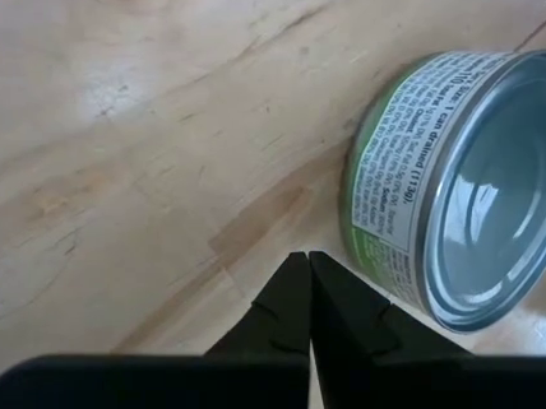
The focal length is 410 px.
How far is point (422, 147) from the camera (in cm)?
9.9
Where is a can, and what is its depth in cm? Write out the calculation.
Pixel: (467, 165)
Edges: (414, 305), (510, 54)
Size in the image = sqrt((510 - 414)^2 + (305 - 54)^2) = 269 px
Real size ≈ 6.8 cm
Distance from the camera = focal length * real size / size in the image = 410 * 6.8 / 269 = 10.4 cm
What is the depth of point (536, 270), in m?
0.137
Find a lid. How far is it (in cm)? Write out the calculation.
Pixel: (510, 180)
Edges: (483, 326), (532, 53)
Size in the image = sqrt((532 - 483)^2 + (326 - 53)^2) = 277 px
Real size ≈ 7.8 cm
Distance from the camera = focal length * real size / size in the image = 410 * 7.8 / 277 = 11.5 cm
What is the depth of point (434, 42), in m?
0.131
